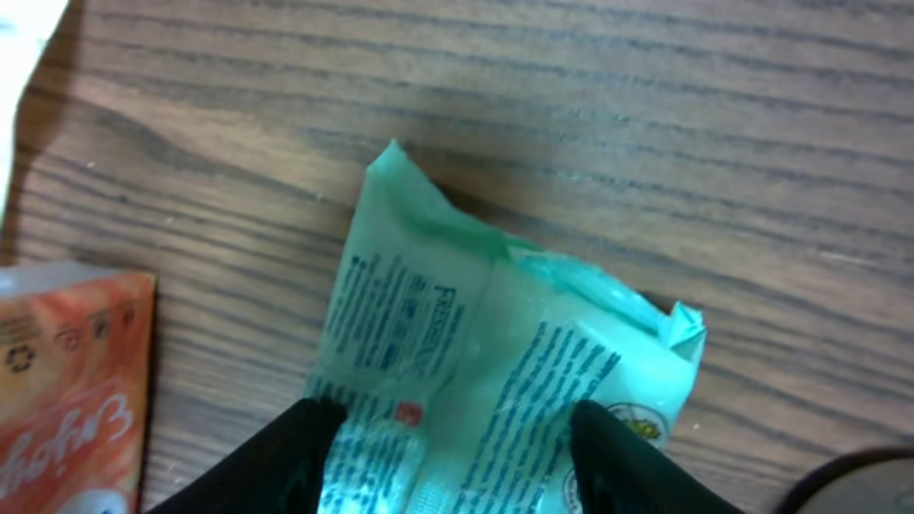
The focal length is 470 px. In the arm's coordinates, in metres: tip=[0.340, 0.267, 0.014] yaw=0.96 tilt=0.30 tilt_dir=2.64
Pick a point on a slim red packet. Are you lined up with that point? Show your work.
Slim red packet: pixel (74, 306)
Going straight down, the gripper lands at: (453, 411)
Error right in the image: about -0.077 m
Error up in the image: about 0.024 m
Image right, in the arm's axes = (cos(yaw), sin(yaw)) = (cos(0.96), sin(0.96)) = (0.574, 0.819)
Image up, in the arm's axes = (-sin(yaw), cos(yaw)) = (-0.819, 0.574)
Move = error right * image right + error up * image up = -0.077 * (0.574, 0.819) + 0.024 * (-0.819, 0.574) = (-0.064, -0.049) m
New position = tip + move = (0.340, 0.267) + (-0.064, -0.049) = (0.276, 0.218) m
Length of the move = sqrt((-0.064)^2 + (-0.049)^2) = 0.081 m
Lined up (within 0.02 m)? 0.081 >= 0.02, so no
